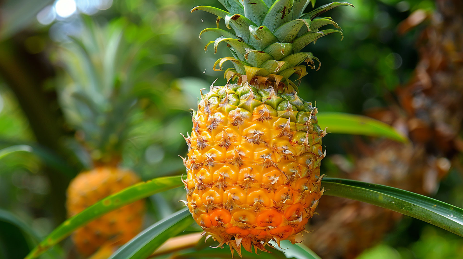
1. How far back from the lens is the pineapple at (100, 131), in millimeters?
About 571mm
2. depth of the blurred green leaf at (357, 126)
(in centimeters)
About 38.9cm
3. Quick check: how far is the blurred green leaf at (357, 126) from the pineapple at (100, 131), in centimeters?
About 38.1cm
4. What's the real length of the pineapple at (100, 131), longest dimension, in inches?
About 13.8in
